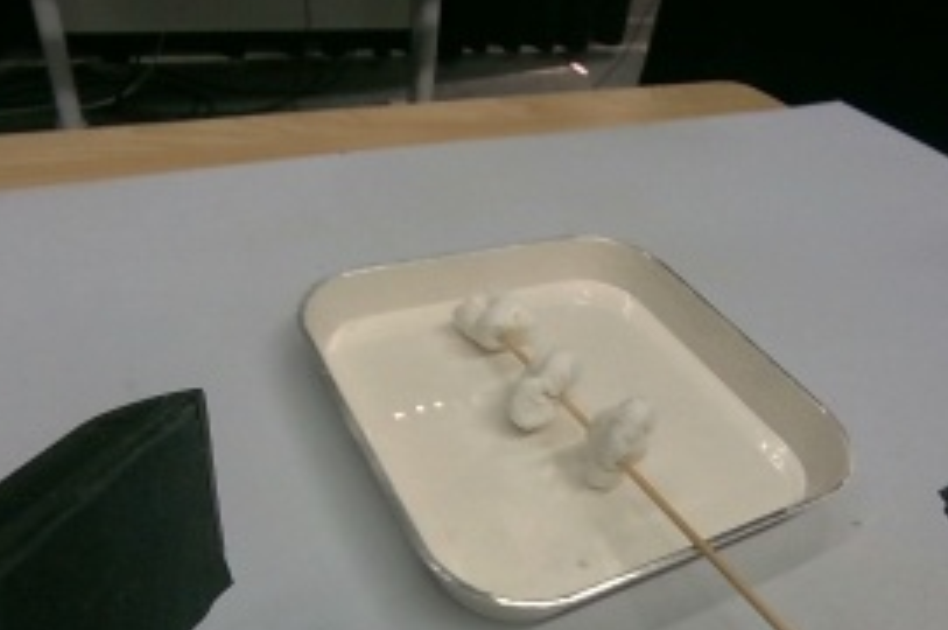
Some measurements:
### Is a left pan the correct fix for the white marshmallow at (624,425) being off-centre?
No

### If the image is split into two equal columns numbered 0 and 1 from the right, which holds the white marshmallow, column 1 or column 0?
Column 0

